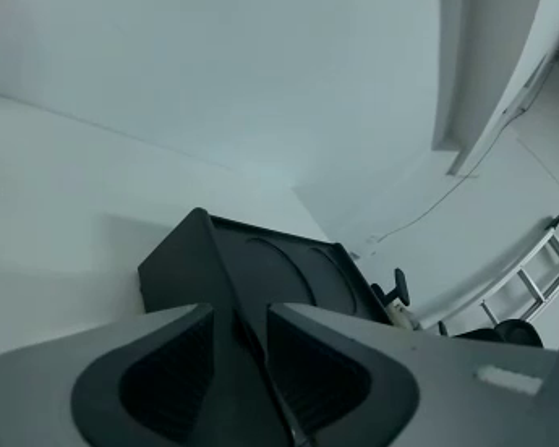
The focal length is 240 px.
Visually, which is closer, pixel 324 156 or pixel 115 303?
pixel 115 303

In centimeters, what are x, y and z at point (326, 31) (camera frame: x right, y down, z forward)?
(7.5, -25.9, 27.9)

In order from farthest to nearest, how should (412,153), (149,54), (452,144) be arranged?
(452,144)
(412,153)
(149,54)

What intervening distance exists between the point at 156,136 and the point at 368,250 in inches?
74.99

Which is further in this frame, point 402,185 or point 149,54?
point 402,185

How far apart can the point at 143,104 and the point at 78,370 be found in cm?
25.8

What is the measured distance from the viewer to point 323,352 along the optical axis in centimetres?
7.5

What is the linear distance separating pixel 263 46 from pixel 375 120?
43.9 cm

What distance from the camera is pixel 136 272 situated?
6.35 inches

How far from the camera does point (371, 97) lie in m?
0.491

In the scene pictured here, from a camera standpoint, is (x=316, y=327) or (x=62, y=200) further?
(x=62, y=200)

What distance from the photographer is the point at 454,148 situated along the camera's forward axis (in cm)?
123.5

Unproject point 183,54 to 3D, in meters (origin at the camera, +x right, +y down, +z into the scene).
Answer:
(-0.092, -0.172, 0.199)

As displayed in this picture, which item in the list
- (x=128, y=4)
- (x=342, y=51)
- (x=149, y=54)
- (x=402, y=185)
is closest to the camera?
(x=128, y=4)

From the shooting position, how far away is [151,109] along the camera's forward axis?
0.749 ft

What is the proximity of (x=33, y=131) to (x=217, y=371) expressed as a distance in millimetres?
228

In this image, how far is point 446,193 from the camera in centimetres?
174.1

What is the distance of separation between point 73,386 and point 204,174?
317 mm

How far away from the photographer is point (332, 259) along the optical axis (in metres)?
0.277

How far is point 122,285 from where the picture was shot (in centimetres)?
14.6

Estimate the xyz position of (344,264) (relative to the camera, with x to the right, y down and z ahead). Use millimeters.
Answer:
(76, 49, 292)

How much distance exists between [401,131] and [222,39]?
0.740 meters

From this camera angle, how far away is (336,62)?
340 millimetres
